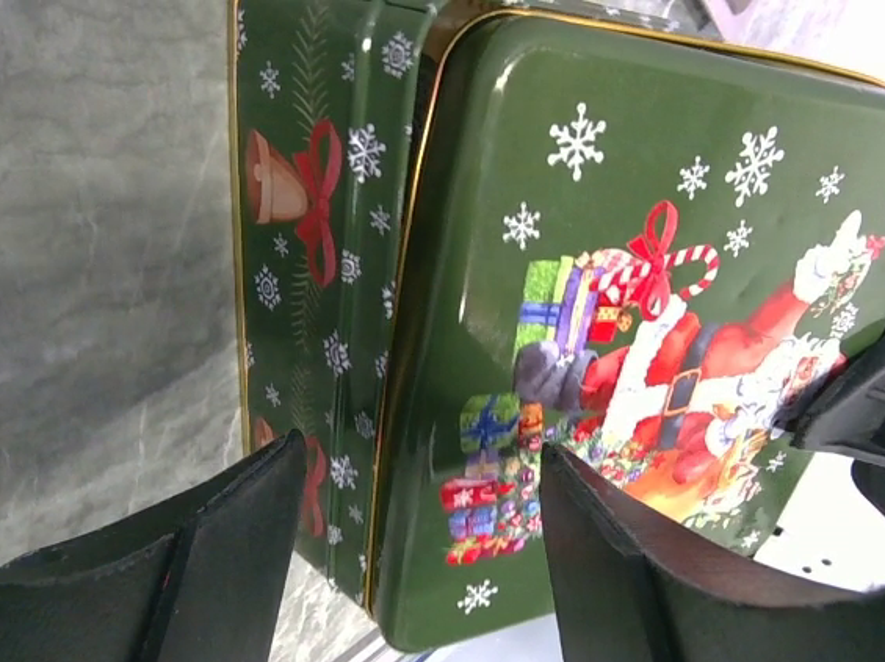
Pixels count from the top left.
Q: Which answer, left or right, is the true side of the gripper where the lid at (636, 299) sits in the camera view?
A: Right.
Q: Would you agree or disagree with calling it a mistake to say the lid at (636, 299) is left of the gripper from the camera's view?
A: Agree.
